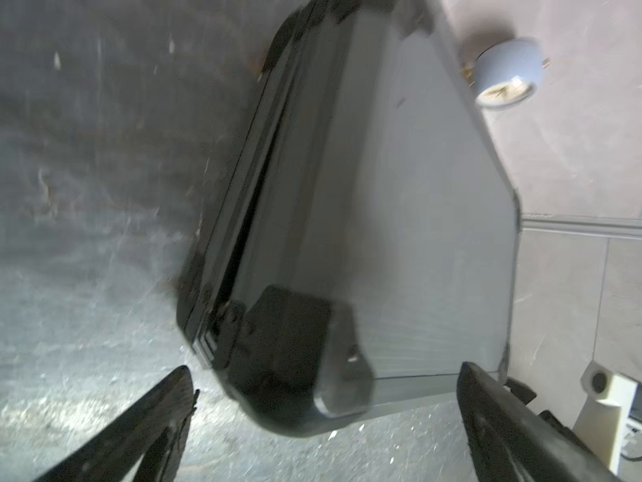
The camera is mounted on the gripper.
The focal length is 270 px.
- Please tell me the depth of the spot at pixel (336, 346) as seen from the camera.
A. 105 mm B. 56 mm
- A
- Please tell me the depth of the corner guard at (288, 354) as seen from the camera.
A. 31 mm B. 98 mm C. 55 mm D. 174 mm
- B
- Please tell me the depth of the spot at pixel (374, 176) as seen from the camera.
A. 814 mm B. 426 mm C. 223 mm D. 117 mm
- D
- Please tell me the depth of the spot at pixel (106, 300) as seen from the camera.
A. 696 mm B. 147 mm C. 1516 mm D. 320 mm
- B
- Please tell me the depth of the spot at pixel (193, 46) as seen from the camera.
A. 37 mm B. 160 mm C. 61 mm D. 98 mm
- B
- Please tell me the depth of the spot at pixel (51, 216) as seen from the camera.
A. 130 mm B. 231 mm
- A
